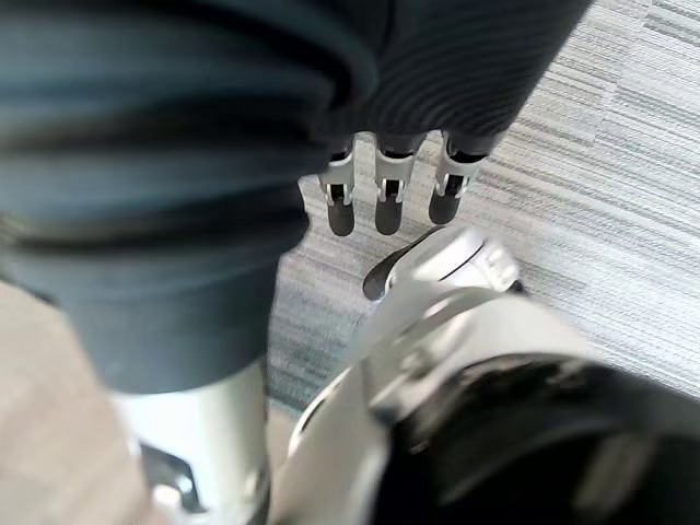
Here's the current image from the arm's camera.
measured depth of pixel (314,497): 5 inches
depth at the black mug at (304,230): not in the image
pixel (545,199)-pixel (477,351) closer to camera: pixel (477,351)
